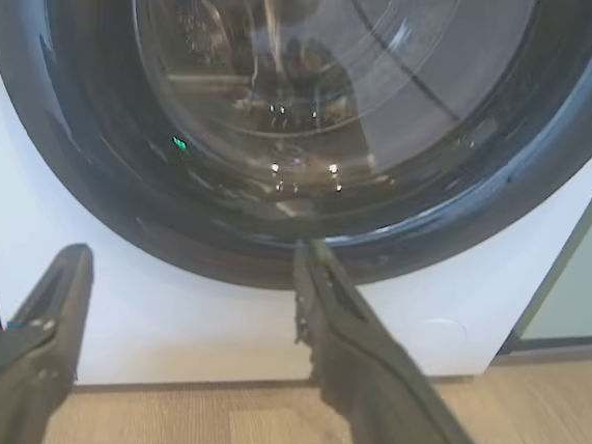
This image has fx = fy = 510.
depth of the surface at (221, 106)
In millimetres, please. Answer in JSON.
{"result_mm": 432}

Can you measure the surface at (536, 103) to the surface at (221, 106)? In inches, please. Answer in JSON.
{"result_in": 10.0}

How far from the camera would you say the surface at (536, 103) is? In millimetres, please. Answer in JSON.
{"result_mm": 439}

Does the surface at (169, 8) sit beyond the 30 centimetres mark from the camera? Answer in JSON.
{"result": true}

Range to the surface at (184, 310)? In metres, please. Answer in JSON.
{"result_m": 0.547}

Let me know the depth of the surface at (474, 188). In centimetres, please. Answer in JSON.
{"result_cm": 47.5}

